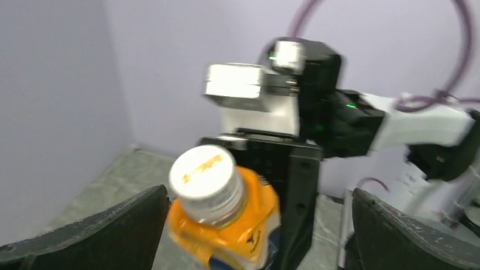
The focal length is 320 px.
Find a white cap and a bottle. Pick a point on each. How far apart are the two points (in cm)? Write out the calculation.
White cap: at (204, 177), depth ≈ 14.1 cm
Bottle: at (223, 214), depth ≈ 14.9 cm
Difference in the image plane ≈ 1.9 cm
Depth difference = 14.9 − 14.1 = 0.8 cm
Distance = √(difference in the image plane² + depth difference²) = √(1.9² + 0.8²) = 2.1 cm
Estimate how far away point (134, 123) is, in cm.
101.3
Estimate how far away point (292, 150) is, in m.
0.24
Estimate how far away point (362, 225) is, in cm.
13.0
